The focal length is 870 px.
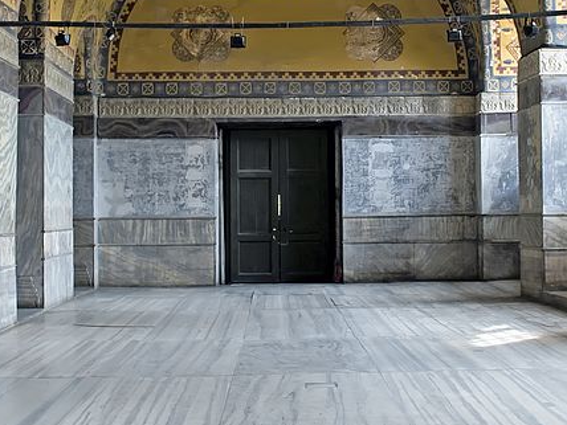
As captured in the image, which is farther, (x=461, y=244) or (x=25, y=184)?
(x=461, y=244)

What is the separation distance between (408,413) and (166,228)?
11.4 m

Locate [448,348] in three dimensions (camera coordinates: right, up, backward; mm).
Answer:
(1670, -1386, -9038)

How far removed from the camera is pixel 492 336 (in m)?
9.84

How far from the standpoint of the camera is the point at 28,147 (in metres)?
12.7

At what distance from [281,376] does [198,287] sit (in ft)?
30.1

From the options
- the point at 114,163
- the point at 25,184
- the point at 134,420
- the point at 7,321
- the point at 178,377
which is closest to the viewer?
the point at 134,420

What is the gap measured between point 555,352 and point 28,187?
25.4ft

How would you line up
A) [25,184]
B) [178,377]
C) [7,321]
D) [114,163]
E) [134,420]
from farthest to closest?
[114,163]
[25,184]
[7,321]
[178,377]
[134,420]

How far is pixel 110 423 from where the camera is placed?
583 centimetres

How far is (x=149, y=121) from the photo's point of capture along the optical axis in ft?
55.9

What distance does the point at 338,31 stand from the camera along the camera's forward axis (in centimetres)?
1748

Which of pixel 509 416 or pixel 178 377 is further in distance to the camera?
pixel 178 377

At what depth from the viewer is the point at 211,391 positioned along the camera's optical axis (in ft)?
22.6

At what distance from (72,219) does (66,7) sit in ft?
12.4

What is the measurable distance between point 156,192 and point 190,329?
22.3ft

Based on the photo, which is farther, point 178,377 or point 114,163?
point 114,163

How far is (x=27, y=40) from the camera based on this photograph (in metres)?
12.7

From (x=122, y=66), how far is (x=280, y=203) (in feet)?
13.8

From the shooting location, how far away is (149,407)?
6.32m

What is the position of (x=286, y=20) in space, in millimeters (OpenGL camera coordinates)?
(59, 3848, -17395)

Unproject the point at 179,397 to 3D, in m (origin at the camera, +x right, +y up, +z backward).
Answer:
(-0.80, -1.41, -6.64)

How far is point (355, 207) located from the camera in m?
17.3
